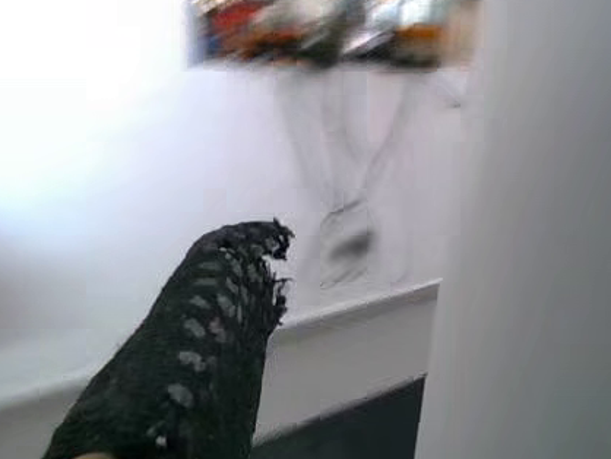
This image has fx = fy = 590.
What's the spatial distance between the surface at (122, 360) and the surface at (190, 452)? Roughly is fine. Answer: 2 cm or so.
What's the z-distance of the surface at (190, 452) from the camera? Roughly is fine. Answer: Maybe 6 cm.
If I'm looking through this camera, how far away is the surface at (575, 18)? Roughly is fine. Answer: About 9 cm.
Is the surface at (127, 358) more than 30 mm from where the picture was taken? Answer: Yep
